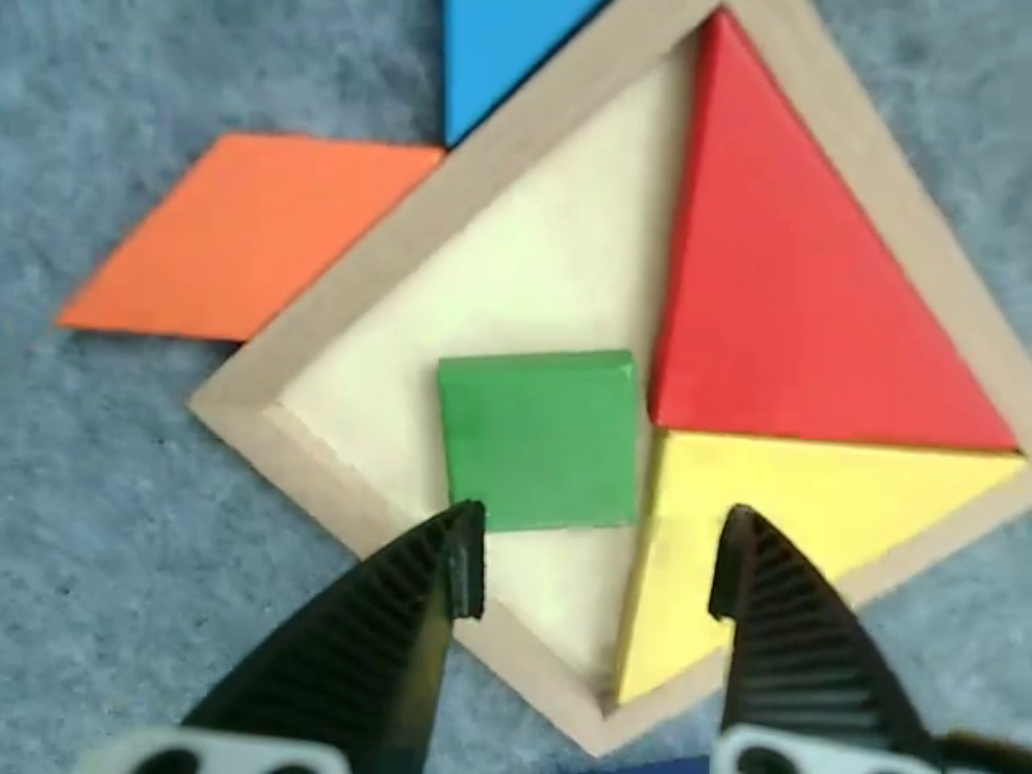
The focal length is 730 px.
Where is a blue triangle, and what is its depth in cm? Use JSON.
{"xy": [495, 39], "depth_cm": 10.8}
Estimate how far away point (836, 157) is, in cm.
11.4
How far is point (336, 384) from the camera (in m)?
0.138
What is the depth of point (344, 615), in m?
0.094
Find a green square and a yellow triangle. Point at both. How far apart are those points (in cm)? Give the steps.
Green square: at (539, 426), depth ≈ 13.3 cm
Yellow triangle: at (847, 500), depth ≈ 13.9 cm
Difference across the image ≈ 6.1 cm
Depth difference = 13.9 - 13.3 = 0.6 cm
Distance = √(difference across the image² + depth difference²) = √(6.1² + 0.6²) = 6.1 cm
